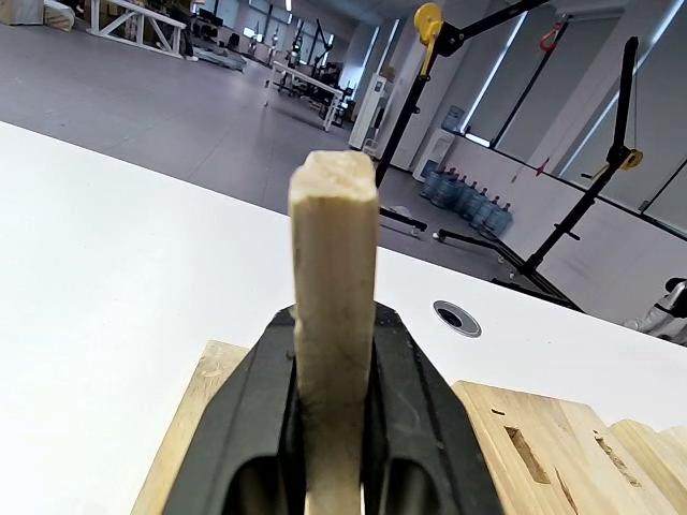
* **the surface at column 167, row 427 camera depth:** 5 inches.
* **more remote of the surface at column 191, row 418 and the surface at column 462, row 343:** The surface at column 462, row 343.
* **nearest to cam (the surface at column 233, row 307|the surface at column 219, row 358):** The surface at column 219, row 358.
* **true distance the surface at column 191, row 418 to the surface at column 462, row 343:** 10 inches.
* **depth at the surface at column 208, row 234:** 12 inches.
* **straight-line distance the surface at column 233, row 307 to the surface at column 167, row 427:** 4 inches.
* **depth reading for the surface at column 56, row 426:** 5 inches.
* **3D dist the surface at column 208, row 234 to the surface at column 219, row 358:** 6 inches.
